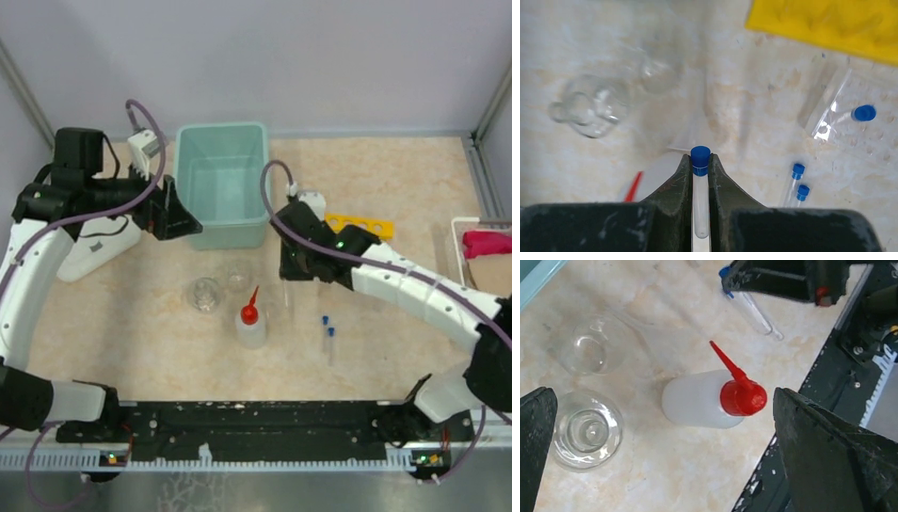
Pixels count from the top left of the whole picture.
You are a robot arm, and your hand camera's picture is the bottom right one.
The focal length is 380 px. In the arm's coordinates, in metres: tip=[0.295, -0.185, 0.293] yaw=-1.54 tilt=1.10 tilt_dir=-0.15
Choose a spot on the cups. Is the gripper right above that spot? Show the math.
Cups: at (587, 430)
Spot straight below the gripper: (578, 415)
Error right in the image ≈ 0.010 m
Error up in the image ≈ -0.015 m
Image right, in the arm's axes = (cos(yaw), sin(yaw)) = (cos(-1.54), sin(-1.54)) = (0.031, -1.000)
Image up, in the arm's axes = (-sin(yaw), cos(yaw)) = (1.000, 0.031)
Move = error right × image right + error up × image up = 0.010 × (0.031, -1.000) + (-0.015) × (1.000, 0.031) = (-0.015, -0.010) m
New position = tip + move = (0.295, -0.185) + (-0.015, -0.010) = (0.280, -0.195) m
Distance to move = √((-0.015)² + (-0.010)²) = 0.018 m
Lined up (within 0.02 m)? 0.018 < 0.02, so yes
